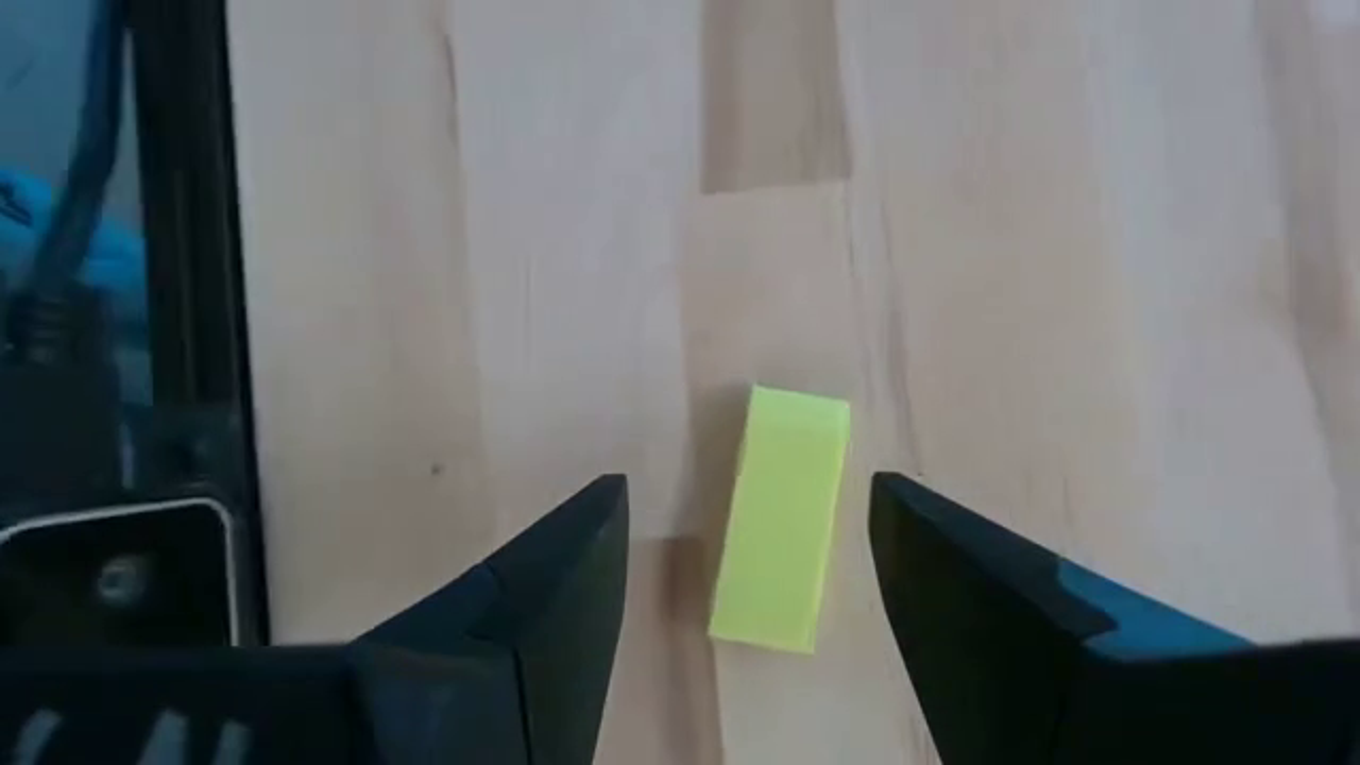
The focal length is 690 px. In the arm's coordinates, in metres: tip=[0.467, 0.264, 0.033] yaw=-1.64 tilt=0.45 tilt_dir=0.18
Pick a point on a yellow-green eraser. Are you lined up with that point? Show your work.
Yellow-green eraser: at (780, 521)
Where the gripper would land: (762, 487)
Gap right in the image ~ 0.003 m
Gap up in the image ~ -0.007 m
Image right, in the arm's axes = (cos(yaw), sin(yaw)) = (cos(-1.64), sin(-1.64)) = (-0.069, -0.998)
Image up, in the arm's axes = (-sin(yaw), cos(yaw)) = (0.998, -0.069)
Move = gap right * image right + gap up * image up = 0.003 * (-0.069, -0.998) + (-0.007) * (0.998, -0.069) = (-0.007, -0.003) m
New position = tip + move = (0.467, 0.264) + (-0.007, -0.003) = (0.460, 0.261) m
Distance to move = sqrt((-0.007)**2 + (-0.003)**2) = 0.008 m
Lined up (within 0.02 m)? 0.008 < 0.02, so yes
